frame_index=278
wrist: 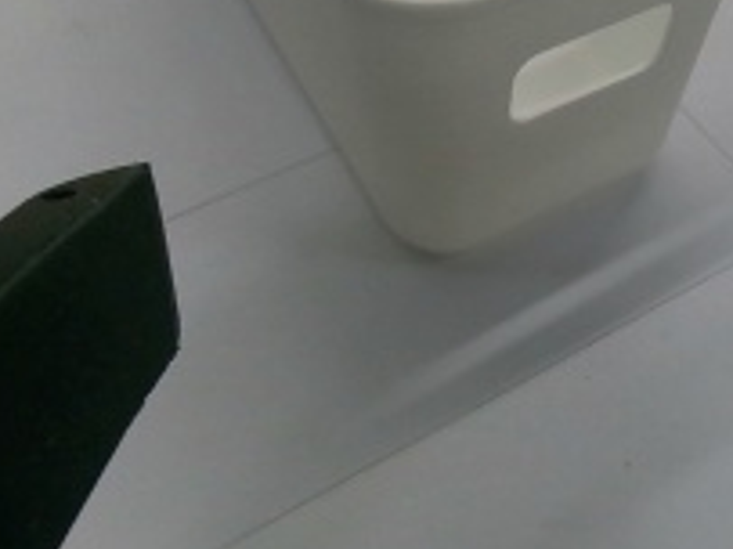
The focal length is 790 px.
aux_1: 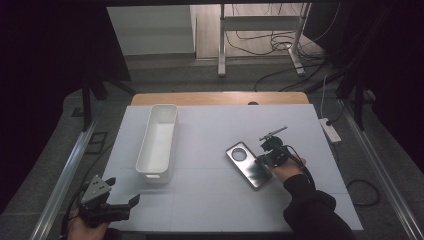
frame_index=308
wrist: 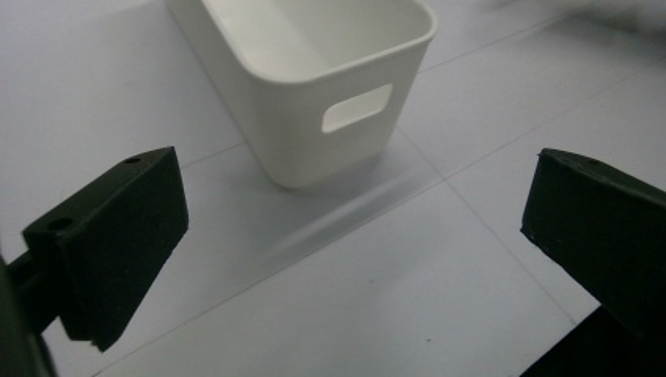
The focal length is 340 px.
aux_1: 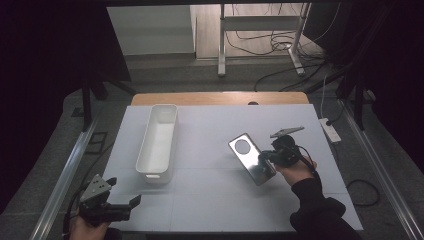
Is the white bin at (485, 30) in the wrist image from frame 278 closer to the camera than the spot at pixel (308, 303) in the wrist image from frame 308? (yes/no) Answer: yes
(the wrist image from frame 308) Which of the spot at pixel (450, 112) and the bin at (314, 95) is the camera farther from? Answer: the spot at pixel (450, 112)
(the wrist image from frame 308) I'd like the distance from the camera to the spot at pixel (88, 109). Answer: 245 millimeters
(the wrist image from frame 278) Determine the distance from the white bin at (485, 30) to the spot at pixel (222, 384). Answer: 113 millimeters
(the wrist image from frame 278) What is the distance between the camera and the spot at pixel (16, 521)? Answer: 72 millimeters
